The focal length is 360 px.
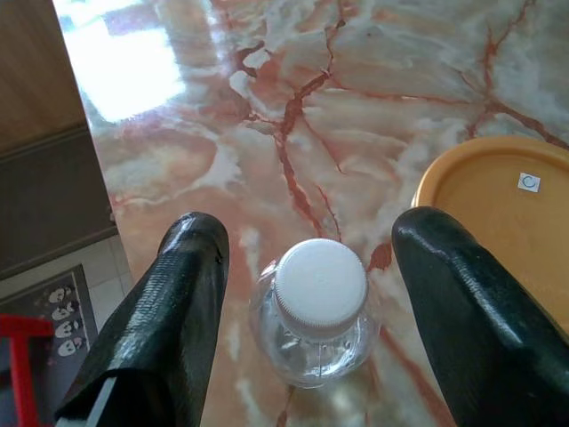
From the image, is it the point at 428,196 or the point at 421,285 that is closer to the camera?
the point at 421,285

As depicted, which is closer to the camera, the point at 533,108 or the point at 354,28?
the point at 533,108

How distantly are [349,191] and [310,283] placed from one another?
18.7cm

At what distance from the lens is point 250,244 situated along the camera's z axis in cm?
26.9

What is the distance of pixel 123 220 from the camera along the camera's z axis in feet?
0.93

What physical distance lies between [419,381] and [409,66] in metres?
0.29

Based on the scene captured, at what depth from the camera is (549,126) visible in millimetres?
316

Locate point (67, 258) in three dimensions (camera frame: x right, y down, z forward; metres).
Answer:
(-0.667, 0.133, 1.082)

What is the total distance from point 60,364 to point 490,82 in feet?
3.66

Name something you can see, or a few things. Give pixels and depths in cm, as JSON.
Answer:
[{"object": "white cap", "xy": [320, 286], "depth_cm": 10.9}]

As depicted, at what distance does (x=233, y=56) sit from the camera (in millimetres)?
376

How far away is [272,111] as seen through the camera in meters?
0.33

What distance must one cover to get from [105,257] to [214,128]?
91.6 cm

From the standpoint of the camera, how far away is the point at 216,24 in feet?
1.33

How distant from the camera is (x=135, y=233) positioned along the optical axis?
277 mm

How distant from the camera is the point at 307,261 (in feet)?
0.37

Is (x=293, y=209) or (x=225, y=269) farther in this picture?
(x=293, y=209)

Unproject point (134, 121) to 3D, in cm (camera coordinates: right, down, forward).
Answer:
(-14.4, -8.6, 33.5)
